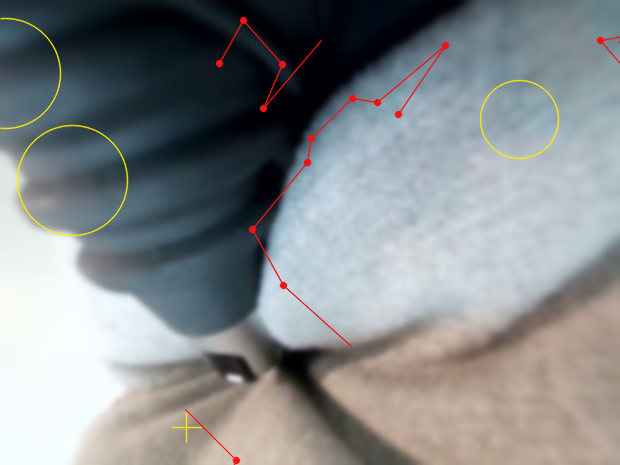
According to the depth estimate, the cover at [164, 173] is 5 cm from the camera.
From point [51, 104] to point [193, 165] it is 2 cm.
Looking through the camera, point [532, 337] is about 5 cm away.
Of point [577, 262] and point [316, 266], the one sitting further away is point [316, 266].
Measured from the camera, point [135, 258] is 7 cm away.
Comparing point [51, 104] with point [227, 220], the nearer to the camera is point [51, 104].
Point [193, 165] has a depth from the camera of 5 cm.
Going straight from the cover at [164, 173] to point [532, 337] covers 7 cm.
